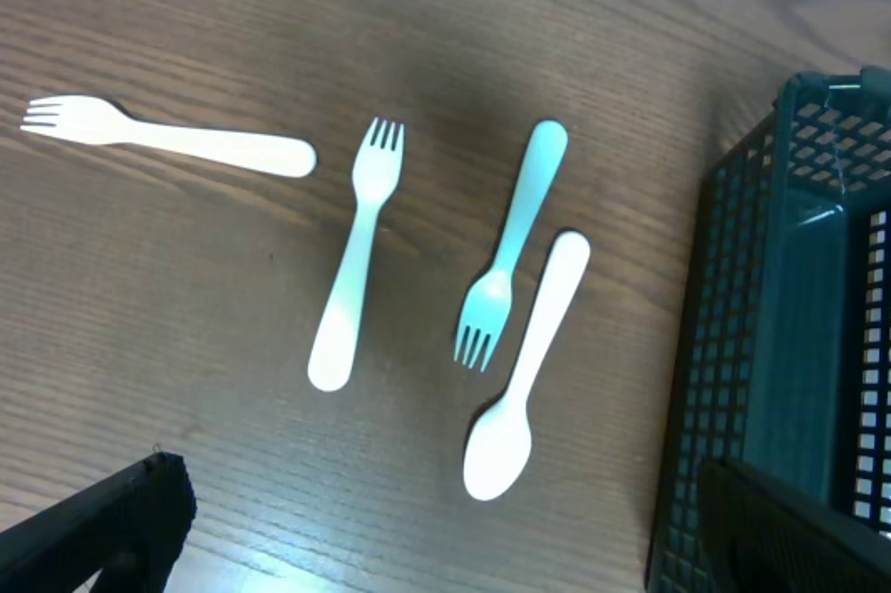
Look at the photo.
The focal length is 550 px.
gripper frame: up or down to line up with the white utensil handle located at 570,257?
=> down
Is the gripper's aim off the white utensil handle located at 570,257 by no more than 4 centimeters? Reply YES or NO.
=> NO
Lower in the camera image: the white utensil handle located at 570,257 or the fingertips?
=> the fingertips
